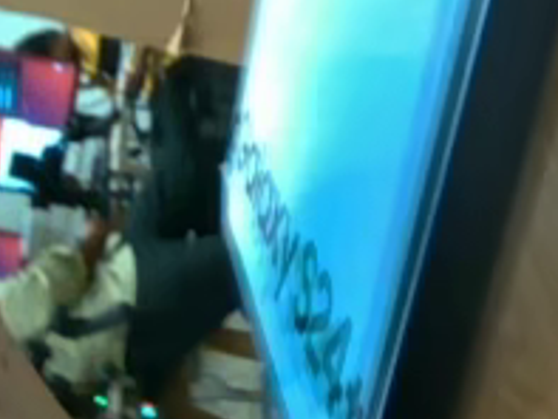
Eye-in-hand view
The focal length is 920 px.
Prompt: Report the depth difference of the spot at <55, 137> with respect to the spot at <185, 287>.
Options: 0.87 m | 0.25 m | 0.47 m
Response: 0.87 m

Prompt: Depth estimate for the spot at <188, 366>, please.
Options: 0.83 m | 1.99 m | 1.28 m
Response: 1.99 m

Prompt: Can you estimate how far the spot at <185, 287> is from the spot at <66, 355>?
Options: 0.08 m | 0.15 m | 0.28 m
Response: 0.28 m

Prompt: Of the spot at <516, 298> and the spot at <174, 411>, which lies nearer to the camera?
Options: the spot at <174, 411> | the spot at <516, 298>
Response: the spot at <516, 298>

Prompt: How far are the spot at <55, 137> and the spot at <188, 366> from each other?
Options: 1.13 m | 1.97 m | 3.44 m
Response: 1.13 m

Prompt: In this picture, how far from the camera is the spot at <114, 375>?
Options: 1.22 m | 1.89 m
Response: 1.89 m

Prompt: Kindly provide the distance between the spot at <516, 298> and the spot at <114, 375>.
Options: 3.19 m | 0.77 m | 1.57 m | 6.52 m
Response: 1.57 m

